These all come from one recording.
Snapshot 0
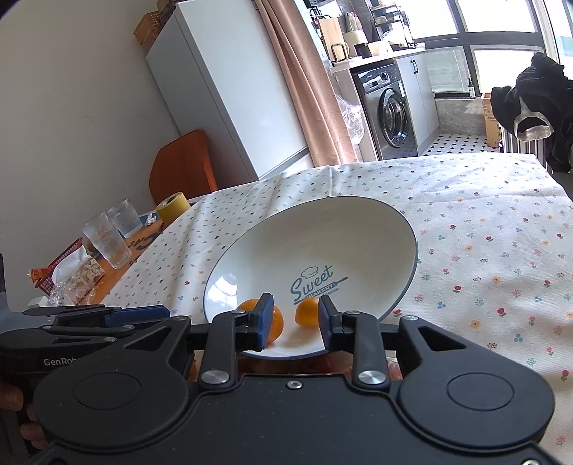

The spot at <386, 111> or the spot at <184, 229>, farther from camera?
the spot at <386, 111>
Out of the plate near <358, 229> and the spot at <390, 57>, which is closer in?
the plate near <358, 229>
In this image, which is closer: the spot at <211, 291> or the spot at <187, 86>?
the spot at <211, 291>
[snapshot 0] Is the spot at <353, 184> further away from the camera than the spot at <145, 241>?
no
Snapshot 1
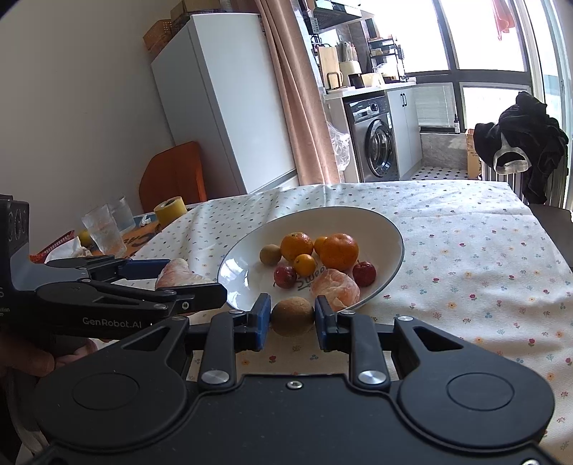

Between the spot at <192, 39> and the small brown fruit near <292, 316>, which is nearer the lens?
the small brown fruit near <292, 316>
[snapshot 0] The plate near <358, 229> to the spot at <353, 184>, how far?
6.1 in
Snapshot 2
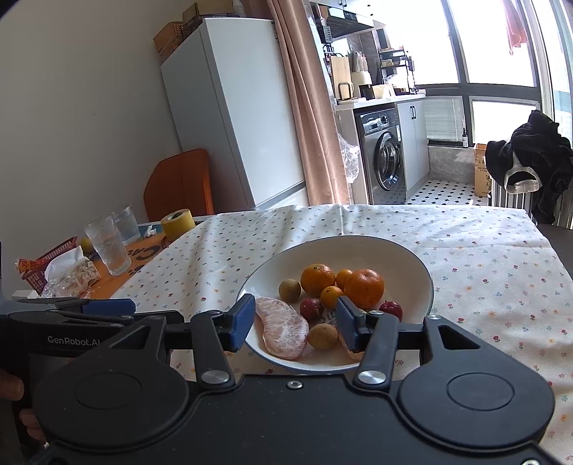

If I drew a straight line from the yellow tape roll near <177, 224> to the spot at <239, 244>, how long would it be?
7.8 in
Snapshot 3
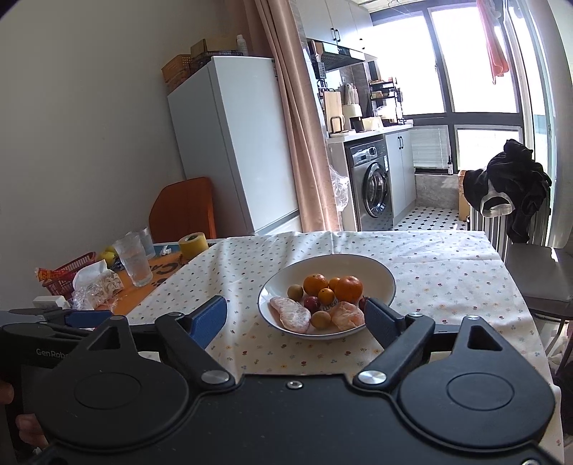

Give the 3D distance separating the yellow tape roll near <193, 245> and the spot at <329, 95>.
57.9 in
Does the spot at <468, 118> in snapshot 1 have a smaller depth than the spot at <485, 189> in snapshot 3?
no
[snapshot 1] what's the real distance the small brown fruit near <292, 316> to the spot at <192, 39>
46.6 in
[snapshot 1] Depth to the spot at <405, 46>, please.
81.7 in
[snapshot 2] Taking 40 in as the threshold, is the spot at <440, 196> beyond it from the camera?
yes
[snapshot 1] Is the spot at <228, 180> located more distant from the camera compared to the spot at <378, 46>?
no
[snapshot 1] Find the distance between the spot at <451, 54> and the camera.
69.7 in
